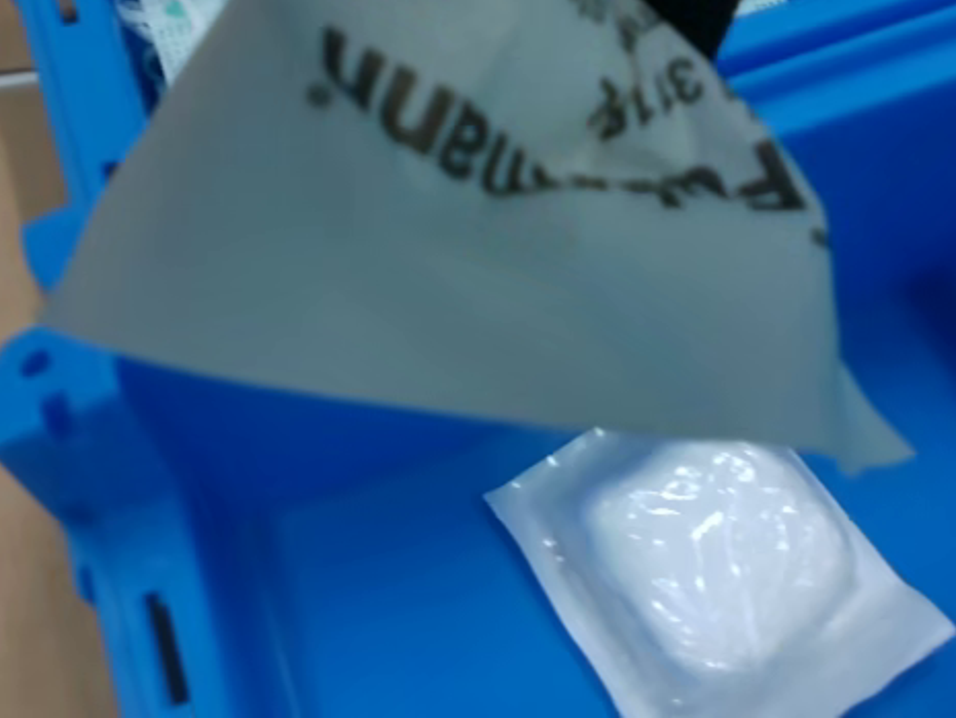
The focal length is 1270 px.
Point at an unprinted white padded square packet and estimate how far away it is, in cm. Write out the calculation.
Pixel: (722, 564)
Endpoints: (584, 655), (833, 498)
Apparent span = √((833 − 584)² + (655 − 498)²) = 294 px
Actual span ≈ 6.6 cm
Distance from the camera = focal length × actual span / apparent span = 1270 × 6.6 / 294 = 28.5 cm
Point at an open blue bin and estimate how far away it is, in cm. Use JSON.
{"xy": [62, 408], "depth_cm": 20.3}
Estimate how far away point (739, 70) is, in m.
0.23
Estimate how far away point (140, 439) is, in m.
0.22
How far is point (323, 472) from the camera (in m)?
0.29
